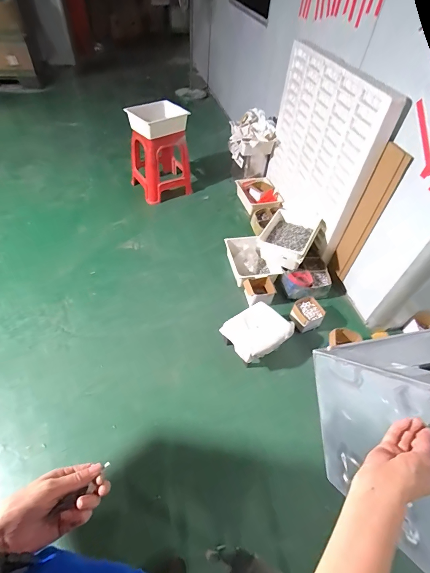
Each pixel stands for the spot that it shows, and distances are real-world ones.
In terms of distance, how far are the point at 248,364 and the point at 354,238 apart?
3.097 ft

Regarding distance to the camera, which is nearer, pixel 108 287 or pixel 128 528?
pixel 128 528

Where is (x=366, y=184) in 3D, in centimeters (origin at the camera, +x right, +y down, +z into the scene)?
(77.6, -52.2, 156.4)

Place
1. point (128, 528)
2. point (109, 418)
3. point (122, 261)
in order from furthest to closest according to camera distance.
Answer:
point (122, 261) > point (109, 418) > point (128, 528)

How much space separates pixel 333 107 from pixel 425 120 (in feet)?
1.865

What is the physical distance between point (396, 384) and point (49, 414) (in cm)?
135.9

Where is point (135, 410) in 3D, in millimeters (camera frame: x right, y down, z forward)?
(-357, 560, 1378)

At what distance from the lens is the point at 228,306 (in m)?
1.666

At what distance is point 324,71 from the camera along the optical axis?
5.486 feet

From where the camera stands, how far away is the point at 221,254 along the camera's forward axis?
2.009 meters

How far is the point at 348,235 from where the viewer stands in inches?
69.42

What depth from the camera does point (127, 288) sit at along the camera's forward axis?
5.931 feet

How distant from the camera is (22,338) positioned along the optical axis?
5.000 feet

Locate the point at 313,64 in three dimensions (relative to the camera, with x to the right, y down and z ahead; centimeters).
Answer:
(56.2, -127.2, 174.6)

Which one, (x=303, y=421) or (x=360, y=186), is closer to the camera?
(x=303, y=421)

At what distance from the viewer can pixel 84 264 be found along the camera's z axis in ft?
6.167

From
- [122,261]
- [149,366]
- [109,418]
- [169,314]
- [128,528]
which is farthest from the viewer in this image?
[122,261]

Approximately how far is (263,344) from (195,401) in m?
0.410

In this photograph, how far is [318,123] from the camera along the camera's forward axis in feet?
6.038

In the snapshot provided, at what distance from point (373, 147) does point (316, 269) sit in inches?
28.33

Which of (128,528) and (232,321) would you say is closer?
(128,528)

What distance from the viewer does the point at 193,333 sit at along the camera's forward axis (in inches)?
63.00

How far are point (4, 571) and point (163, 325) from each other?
53.68 inches
